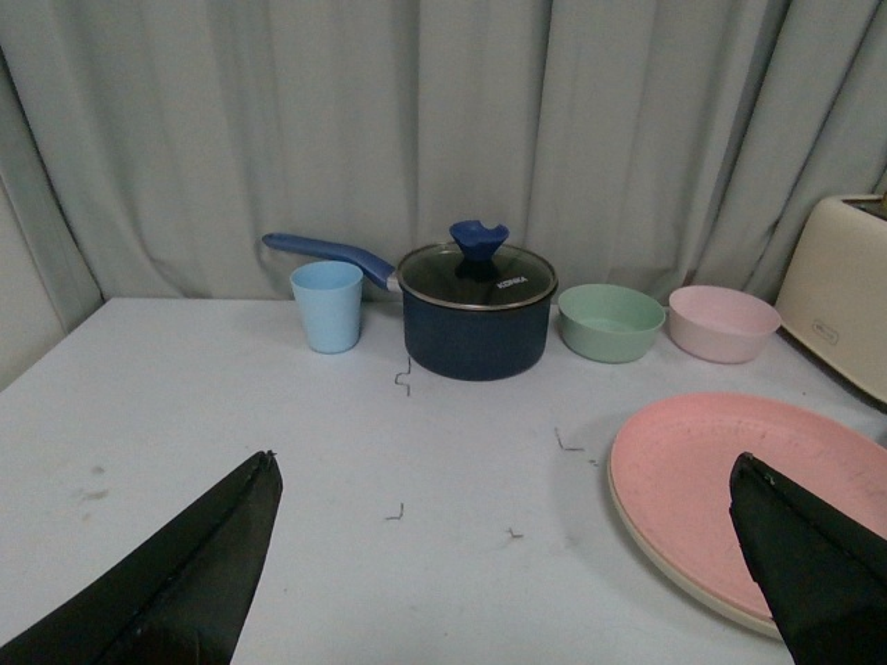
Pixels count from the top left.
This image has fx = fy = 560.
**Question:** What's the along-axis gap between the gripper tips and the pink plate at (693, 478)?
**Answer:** ~25.0 cm

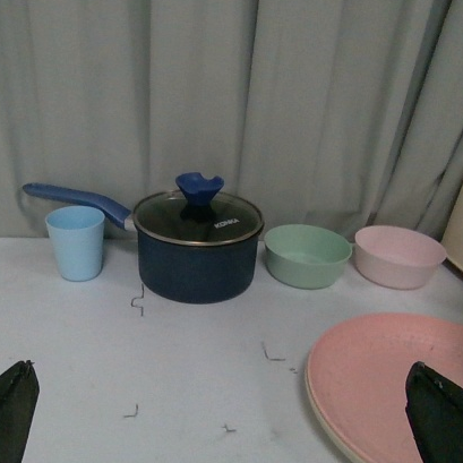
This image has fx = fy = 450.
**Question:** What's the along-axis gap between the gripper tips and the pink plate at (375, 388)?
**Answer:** ~24.2 cm

